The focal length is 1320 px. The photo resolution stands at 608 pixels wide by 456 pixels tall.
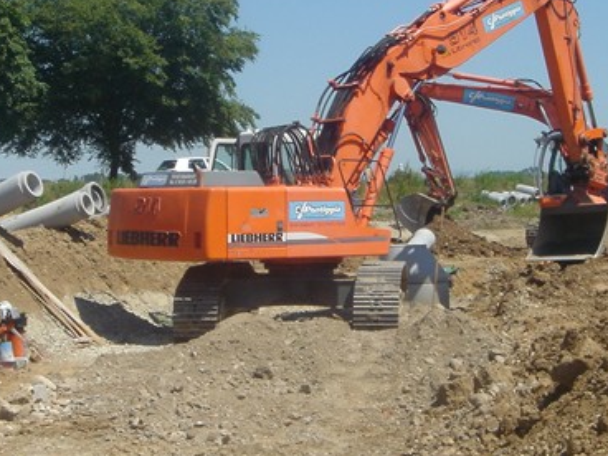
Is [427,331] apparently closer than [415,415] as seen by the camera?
No

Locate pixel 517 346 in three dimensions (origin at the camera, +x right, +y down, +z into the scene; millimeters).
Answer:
(1913, 1056, 11766)

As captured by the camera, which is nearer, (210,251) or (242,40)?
(210,251)

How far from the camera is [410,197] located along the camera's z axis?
57.3 ft

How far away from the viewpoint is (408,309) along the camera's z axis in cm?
1421

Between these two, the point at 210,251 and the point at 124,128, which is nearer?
the point at 210,251

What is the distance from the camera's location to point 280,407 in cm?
976

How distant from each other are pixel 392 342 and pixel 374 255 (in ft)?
9.39

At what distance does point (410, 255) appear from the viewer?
1462cm

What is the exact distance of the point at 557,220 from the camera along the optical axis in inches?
767

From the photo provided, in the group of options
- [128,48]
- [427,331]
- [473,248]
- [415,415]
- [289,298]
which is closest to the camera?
[415,415]

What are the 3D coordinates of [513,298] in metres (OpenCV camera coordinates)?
(2.41, 0.81, 15.21)

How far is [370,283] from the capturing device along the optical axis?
43.2ft

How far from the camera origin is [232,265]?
48.8 ft

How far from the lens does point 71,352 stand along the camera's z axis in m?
14.4

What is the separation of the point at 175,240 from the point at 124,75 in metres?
25.6

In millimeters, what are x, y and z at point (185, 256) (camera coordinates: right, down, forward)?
(-1191, 292, 13321)

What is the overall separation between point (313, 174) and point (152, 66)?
24.1m

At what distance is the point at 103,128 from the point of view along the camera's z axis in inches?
1564

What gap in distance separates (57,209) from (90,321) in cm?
264

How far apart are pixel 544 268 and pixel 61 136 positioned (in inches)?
1010

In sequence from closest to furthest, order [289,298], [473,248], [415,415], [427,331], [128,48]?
1. [415,415]
2. [427,331]
3. [289,298]
4. [473,248]
5. [128,48]

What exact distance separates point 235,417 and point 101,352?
5266mm
